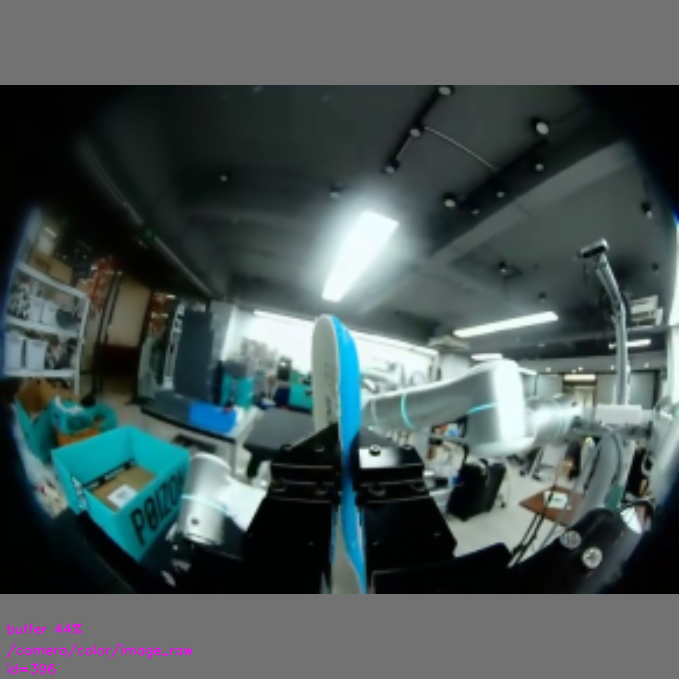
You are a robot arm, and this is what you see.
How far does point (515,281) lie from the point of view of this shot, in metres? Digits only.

2.56

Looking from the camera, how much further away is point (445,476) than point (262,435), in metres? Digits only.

0.47

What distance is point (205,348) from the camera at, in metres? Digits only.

1.57

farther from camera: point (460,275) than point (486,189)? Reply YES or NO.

YES

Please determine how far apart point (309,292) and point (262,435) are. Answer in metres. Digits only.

3.84

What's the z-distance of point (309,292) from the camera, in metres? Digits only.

4.73

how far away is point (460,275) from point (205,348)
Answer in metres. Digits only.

2.97

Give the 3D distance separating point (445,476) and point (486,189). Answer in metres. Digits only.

2.75

